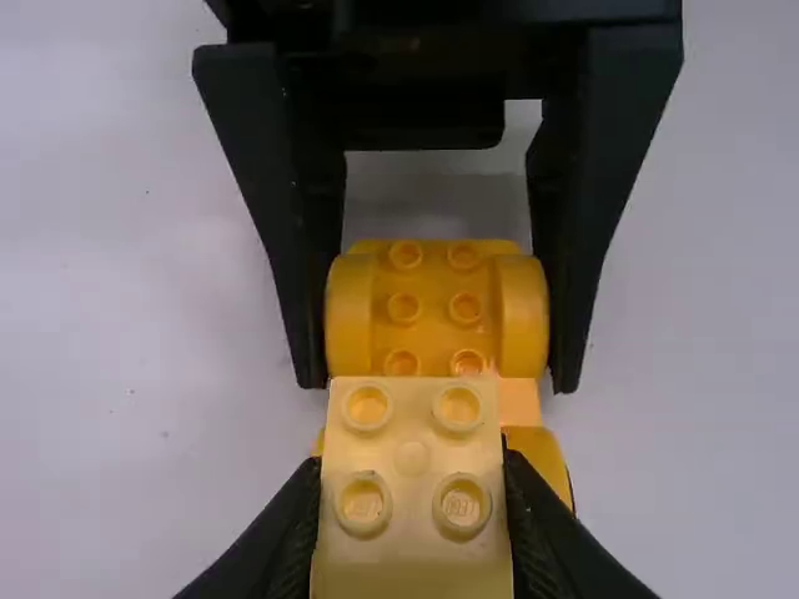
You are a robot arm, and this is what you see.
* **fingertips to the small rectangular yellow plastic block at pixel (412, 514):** 1.3 cm
